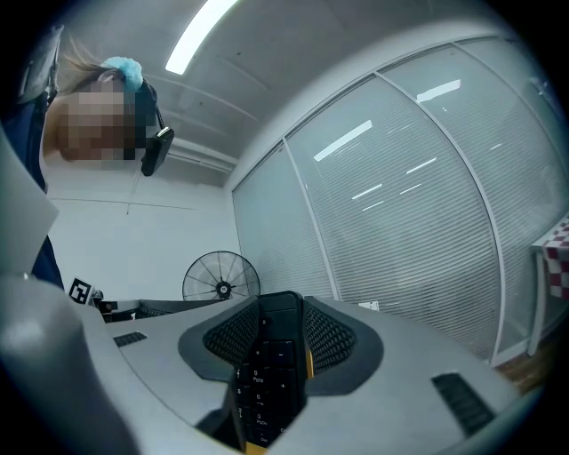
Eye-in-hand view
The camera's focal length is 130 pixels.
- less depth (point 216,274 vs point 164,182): Point 216,274
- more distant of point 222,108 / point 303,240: Point 222,108
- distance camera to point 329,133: 35.2 in
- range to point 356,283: 29.6 in
